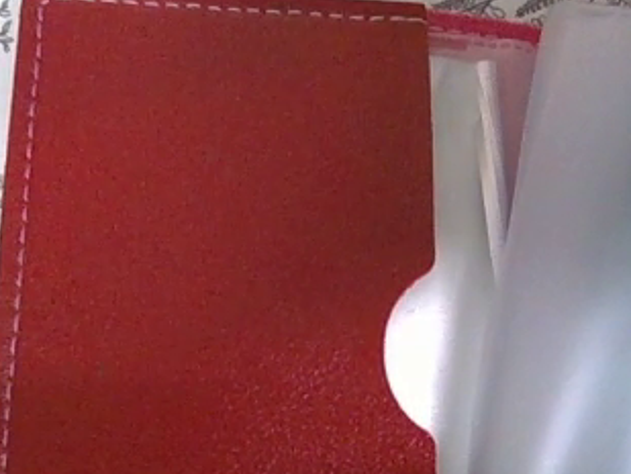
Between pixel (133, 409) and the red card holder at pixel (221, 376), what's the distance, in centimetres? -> Close to 1.2 centimetres.
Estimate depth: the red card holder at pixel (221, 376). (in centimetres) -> Approximately 10.3 centimetres.
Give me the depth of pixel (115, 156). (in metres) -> Approximately 0.111 metres.
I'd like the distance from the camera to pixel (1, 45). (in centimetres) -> That's 12.1 centimetres.
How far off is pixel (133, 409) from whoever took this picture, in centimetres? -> Depth: 10.1 centimetres.
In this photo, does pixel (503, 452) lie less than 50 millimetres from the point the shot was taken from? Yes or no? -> No
